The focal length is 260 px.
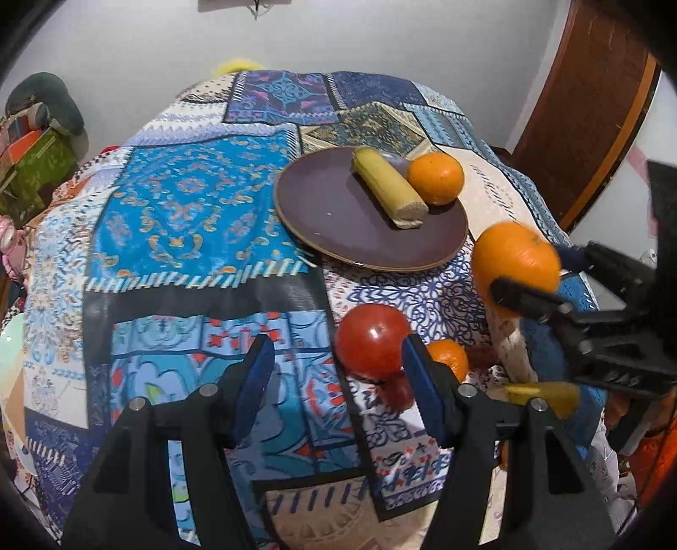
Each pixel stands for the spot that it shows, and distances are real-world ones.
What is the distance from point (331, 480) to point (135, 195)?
0.962 feet

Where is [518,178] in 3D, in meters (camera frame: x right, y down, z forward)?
(0.322, -0.170, 0.365)

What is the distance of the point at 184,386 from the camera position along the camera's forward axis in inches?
5.16

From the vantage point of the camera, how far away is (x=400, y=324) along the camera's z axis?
0.481ft

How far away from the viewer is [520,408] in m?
0.062

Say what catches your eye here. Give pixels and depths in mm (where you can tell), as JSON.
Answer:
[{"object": "wooden door", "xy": [583, 114]}, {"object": "brown plate", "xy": [339, 220], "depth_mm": 235}, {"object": "orange", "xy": [436, 177], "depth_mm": 234}, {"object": "red tomato", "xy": [370, 339], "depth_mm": 140}]

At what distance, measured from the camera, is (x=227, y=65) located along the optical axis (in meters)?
0.819

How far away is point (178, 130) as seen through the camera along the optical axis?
0.305 m

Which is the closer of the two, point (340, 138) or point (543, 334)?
point (543, 334)

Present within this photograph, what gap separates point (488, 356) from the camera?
0.552 ft

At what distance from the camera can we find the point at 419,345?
0.339ft

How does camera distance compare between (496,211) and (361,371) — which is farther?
(496,211)

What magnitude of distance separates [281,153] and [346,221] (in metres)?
0.130

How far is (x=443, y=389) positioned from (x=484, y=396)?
1.5cm

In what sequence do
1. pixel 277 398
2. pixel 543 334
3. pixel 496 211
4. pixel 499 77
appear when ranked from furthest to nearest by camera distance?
pixel 499 77, pixel 496 211, pixel 543 334, pixel 277 398

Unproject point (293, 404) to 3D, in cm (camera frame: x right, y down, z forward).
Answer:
(-2.9, 8.0, 14.3)

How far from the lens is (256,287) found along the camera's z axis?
0.183m

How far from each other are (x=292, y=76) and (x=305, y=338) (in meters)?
0.552
